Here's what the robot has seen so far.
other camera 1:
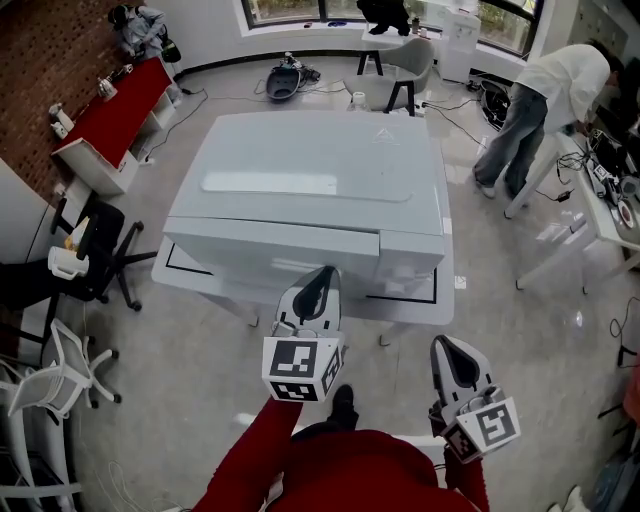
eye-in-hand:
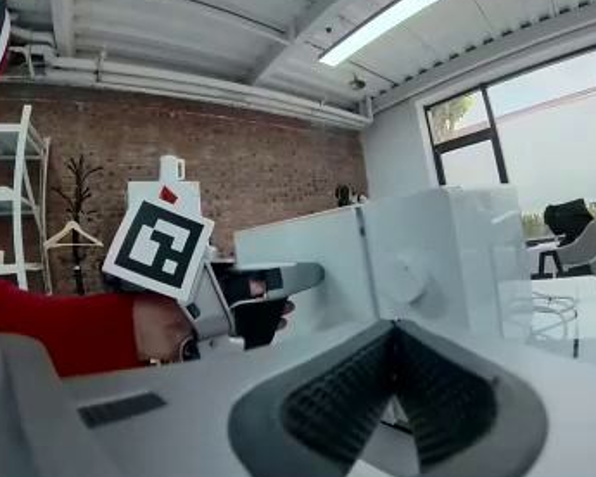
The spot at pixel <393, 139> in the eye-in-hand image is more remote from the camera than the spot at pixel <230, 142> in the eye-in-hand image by 1.7 feet.
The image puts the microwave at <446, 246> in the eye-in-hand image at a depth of 0.6 feet.
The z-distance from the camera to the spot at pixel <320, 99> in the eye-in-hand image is 11.3 feet.
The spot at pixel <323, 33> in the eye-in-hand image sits 6.9 feet from the camera.
